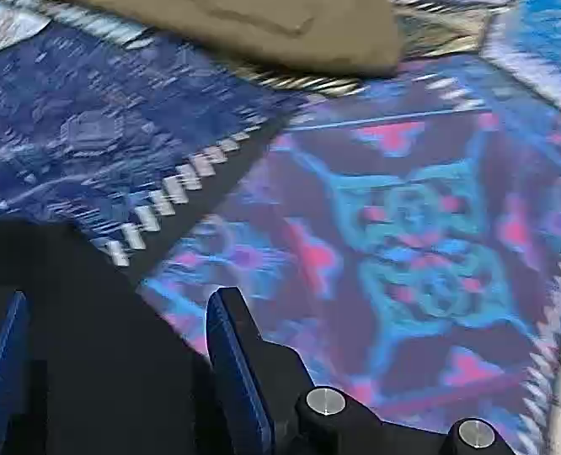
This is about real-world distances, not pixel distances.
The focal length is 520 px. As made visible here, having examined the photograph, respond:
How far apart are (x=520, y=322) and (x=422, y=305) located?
0.067 meters

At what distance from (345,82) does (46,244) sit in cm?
22.8

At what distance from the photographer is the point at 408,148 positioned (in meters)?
0.278

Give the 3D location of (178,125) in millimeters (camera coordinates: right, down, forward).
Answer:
(-59, -59, 294)

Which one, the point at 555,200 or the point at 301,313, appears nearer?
the point at 301,313

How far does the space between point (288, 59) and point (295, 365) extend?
0.913 ft

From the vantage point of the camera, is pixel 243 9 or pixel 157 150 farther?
pixel 243 9

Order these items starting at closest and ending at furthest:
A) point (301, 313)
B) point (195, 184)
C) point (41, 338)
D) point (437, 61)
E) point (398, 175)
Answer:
point (41, 338) < point (301, 313) < point (195, 184) < point (398, 175) < point (437, 61)

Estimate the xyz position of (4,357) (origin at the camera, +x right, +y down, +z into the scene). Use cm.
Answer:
(-4.8, 2.5, 8.3)

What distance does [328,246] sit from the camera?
0.238m

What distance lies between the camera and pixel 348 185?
262mm

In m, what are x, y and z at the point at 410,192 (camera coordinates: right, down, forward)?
(0.070, -0.017, 0.269)

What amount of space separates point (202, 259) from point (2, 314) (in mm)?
119

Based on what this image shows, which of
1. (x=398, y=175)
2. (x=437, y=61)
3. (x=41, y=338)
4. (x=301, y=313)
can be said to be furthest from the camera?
(x=437, y=61)

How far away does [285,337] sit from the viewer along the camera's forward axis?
196 millimetres

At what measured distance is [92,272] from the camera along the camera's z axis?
0.571 ft

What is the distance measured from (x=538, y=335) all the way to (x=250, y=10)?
27.9cm

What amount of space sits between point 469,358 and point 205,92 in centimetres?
22.2

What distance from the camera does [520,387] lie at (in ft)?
0.750

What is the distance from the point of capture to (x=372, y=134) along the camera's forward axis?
278 mm

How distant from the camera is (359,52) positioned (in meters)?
0.329

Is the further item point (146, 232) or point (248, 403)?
point (146, 232)

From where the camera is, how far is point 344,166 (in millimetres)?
265
